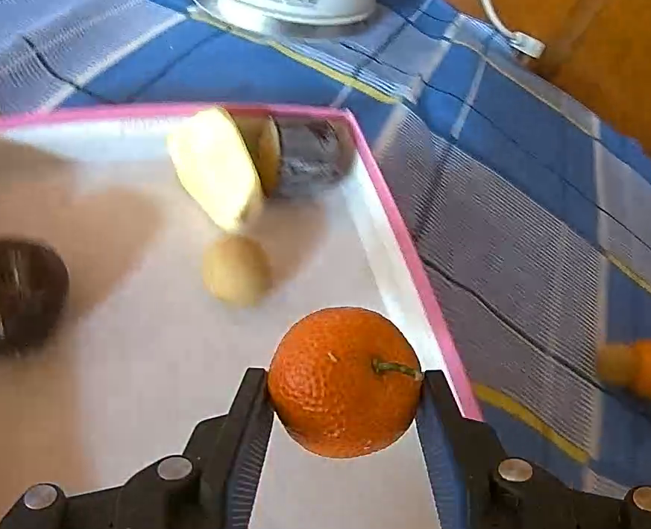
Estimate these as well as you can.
- From the camera, how far is the point at (650, 313)? A rough figure will do. Spell it out.
- twenty-seven centimetres
- When you look at this photo, can you tell me which of the two, the point at (105, 307) or the point at (382, 391), is positioned farther away from the camera that took it?
- the point at (105, 307)
- Guess how far the point at (241, 91) is from the lens. A rough figure will do. Spell it out.
- twenty-five centimetres
- Straight-line distance, the point at (4, 291) to the point at (8, 197)? A rough figure will do. Spell it out.
- seven centimetres
- Camera-to-point at (4, 291) range? A rough figure will do. Spell it out.
- thirteen centimetres
- How far away from the viewer does the point at (382, 507) sit? A rough figure will do. Spell it out.
- fifteen centimetres
- Depth of the point at (8, 197) from the viewer? A rough figure will do. Spell it out.
- seventeen centimetres
